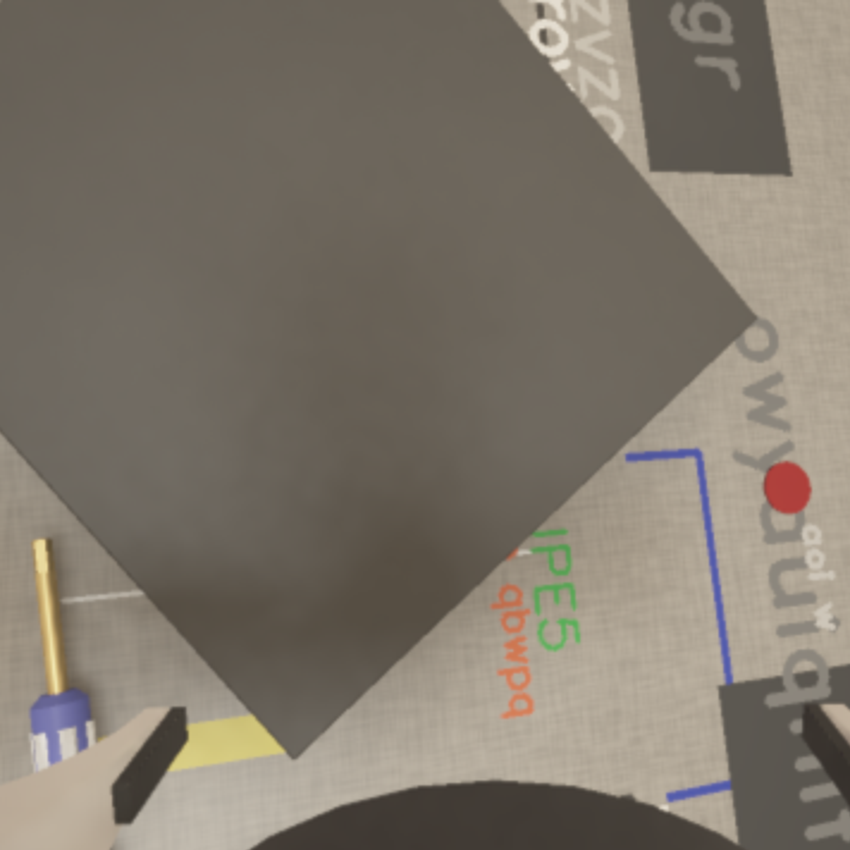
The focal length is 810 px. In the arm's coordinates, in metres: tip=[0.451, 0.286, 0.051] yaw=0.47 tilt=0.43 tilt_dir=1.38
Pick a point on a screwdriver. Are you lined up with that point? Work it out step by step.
Screwdriver: at (63, 703)
Where the gripper would land: (389, 648)
Gap right in the image ≈ -0.091 m
Gap up in the image ≈ -0.014 m
Image right, in the arm's axes = (cos(yaw), sin(yaw)) = (cos(0.47), sin(0.47)) = (0.892, 0.453)
Image up, in the arm's axes = (-sin(yaw), cos(yaw)) = (-0.453, 0.892)
Move = gap right · image right + gap up · image up = -0.091 · (0.892, 0.453) + (-0.014) · (-0.453, 0.892) = (-0.075, -0.054) m
Goal = tip + move = (0.451, 0.286) + (-0.075, -0.054) = (0.376, 0.232) m
Distance to move = √((-0.075)² + (-0.054)²) = 0.092 m
Lined up (within 0.02 m)? 0.092 ≥ 0.02, so no
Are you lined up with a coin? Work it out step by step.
Coin: at (786, 488)
Where the gripper would land: (389, 648)
Gap right in the image ≈ 0.165 m
Gap up in the image ≈ 0.054 m
Image right, in the arm's axes = (cos(yaw), sin(yaw)) = (cos(0.47), sin(0.47)) = (0.892, 0.453)
Image up, in the arm's axes = (-sin(yaw), cos(yaw)) = (-0.453, 0.892)
Move = gap right · image right + gap up · image up = 0.165 · (0.892, 0.453) + 0.054 · (-0.453, 0.892) = (0.123, 0.123) m
Goal = tip + move = (0.451, 0.286) + (0.123, 0.123) = (0.574, 0.409) m
Distance to move = √(0.123² + 0.123²) = 0.174 m
Lined up (within 0.02 m)? 0.174 ≥ 0.02, so no
